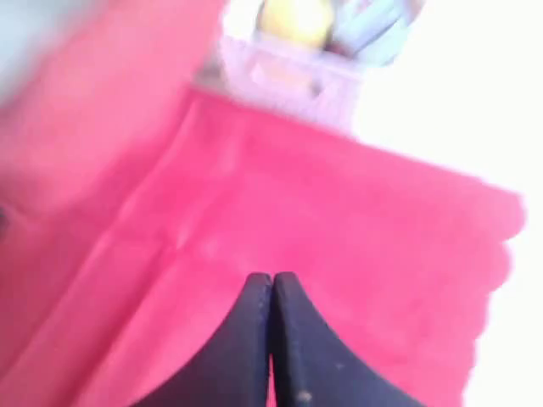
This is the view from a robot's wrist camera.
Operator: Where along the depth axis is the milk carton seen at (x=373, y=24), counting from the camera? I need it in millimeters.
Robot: approx. 334 mm
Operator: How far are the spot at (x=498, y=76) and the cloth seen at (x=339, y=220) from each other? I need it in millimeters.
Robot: approx. 207 mm
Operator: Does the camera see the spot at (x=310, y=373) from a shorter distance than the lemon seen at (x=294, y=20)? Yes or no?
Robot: yes
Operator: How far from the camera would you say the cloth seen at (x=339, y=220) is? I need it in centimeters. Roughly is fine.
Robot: approx. 30 cm
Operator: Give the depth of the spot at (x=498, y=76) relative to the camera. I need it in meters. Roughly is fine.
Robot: approx. 0.37 m
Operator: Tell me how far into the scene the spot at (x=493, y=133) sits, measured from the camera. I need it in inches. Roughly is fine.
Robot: approx. 13 in
